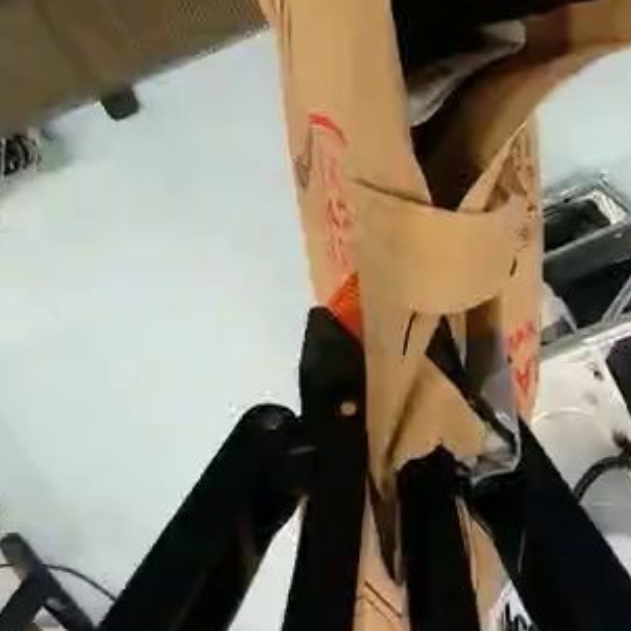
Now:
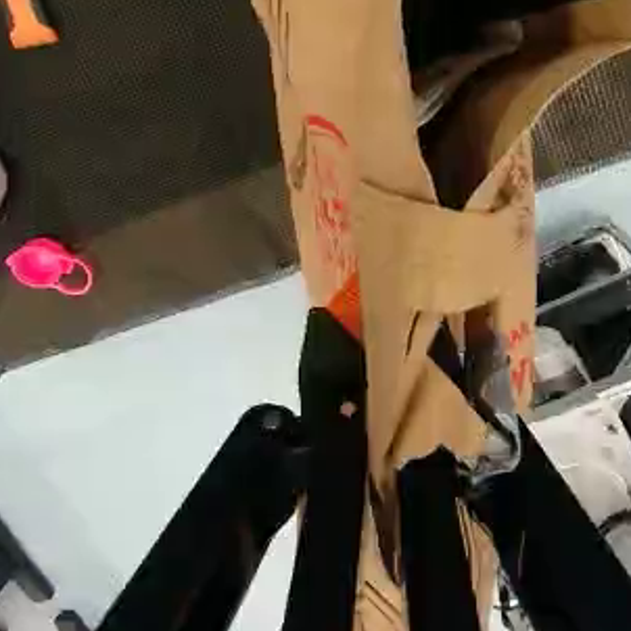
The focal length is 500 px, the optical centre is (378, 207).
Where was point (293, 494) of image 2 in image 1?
on the gripper
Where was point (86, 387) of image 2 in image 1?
[19, 302]
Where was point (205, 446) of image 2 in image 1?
[142, 364]
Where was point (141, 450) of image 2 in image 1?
[77, 368]
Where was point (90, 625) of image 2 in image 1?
[36, 550]
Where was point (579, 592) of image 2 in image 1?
on the gripper
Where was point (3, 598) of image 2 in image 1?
out of view
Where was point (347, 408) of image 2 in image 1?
on the gripper
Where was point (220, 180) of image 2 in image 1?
out of view
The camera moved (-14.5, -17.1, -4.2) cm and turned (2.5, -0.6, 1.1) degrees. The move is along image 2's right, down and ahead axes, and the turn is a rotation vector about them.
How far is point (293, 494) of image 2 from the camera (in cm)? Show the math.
Same point in image 1: it moves with the camera, so can't triangulate
Depth: about 12.7 cm
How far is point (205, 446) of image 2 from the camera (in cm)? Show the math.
Same point in image 1: (142, 364)
Lens distortion: small
Without the rotation = (142, 364) rotated by (-2.5, 0.6, -1.1) degrees = (148, 392)
Parallax in x = 148 - 205 = -57 px
Pixels from centre = 148 - 378 = -230 px
Depth = (focal length * move right - pixels from centre * move ahead) / parallax = (500 * (-14.5) - (-230) * (-4.2)) / (-57) = (-7250 - 966) / (-57) = -8216 / (-57) = 144.1 cm
